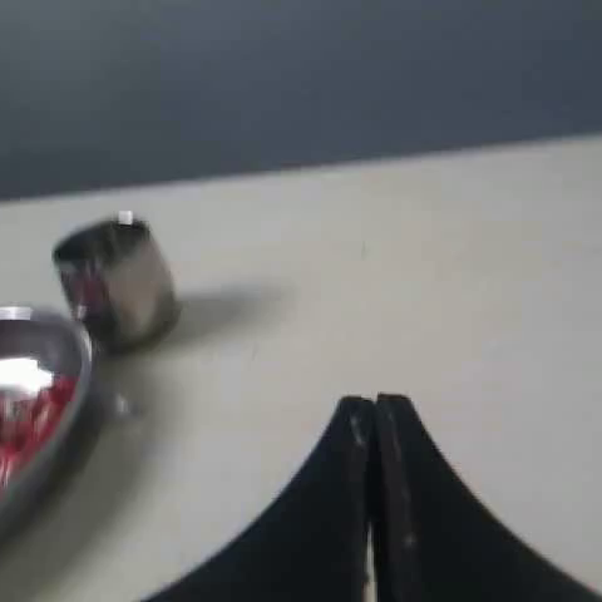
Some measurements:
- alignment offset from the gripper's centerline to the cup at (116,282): left: 18.0 centimeters / down: 8.5 centimeters
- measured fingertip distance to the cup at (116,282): 36.5 centimeters
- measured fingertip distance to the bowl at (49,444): 29.0 centimeters
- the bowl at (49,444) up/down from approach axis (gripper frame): down: 13.4 centimeters
